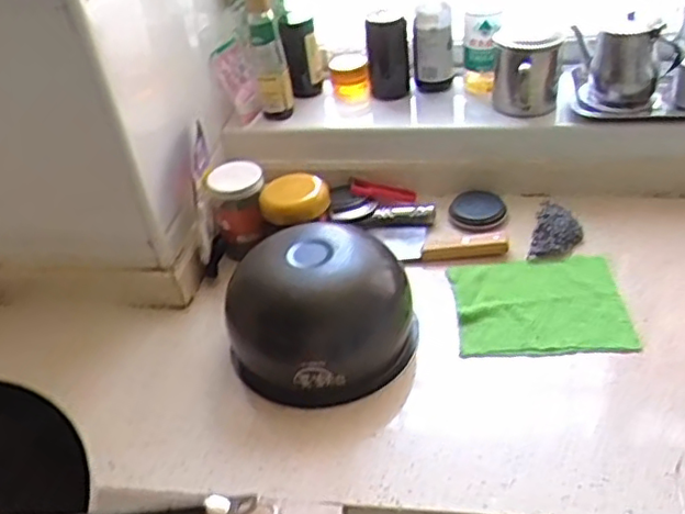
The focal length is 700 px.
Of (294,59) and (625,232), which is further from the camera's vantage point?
(294,59)

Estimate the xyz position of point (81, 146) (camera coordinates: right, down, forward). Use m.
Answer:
(-0.310, -0.131, 0.842)

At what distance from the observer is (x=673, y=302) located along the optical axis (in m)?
0.84

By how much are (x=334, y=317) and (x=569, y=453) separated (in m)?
0.28

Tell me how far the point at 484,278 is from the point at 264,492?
0.39 meters

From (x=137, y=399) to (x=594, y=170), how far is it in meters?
0.69

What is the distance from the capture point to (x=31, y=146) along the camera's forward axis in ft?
2.81

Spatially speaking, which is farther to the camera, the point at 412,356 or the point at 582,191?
the point at 582,191

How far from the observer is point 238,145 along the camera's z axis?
1087 millimetres

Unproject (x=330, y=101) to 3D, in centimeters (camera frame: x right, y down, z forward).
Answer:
(-1.9, -25.8, 115.4)

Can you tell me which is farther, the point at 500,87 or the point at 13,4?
the point at 500,87

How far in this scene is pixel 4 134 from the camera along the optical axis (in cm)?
85.1

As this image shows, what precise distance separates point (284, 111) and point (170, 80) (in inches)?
9.28

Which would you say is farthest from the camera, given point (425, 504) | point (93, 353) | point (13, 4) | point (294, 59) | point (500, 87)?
point (294, 59)

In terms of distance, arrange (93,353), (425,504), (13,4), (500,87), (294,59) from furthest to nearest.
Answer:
(294,59) > (500,87) > (93,353) > (13,4) > (425,504)

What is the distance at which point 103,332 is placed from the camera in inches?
35.99

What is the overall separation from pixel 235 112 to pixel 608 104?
0.55 meters

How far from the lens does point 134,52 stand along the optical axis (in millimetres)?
1160

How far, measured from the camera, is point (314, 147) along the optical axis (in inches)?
41.82

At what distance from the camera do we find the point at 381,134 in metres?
1.03

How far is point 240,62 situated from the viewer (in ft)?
3.56

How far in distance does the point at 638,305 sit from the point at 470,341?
21.7 centimetres

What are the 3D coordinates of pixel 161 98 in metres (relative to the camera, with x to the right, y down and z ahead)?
(-0.309, -0.272, 1.209)
